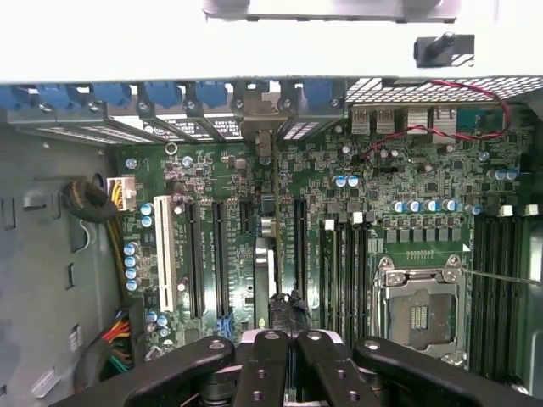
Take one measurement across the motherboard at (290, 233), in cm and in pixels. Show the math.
True size ≈ 27.4 cm
Edge pixels: (124, 230), (474, 237)
Size in pixels = √((474 - 124)² + (237 - 230)²) = 350 px
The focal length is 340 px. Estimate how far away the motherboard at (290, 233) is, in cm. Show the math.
Depth = focal length · true size / size in pixels = 340 · 27.4 / 350 = 26.6 cm
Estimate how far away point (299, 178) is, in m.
0.26
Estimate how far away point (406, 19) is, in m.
0.26
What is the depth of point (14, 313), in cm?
15.3
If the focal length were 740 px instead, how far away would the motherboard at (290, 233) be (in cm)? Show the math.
Depth = focal length · true size / size in pixels = 740 · 27.4 / 350 = 57.9 cm
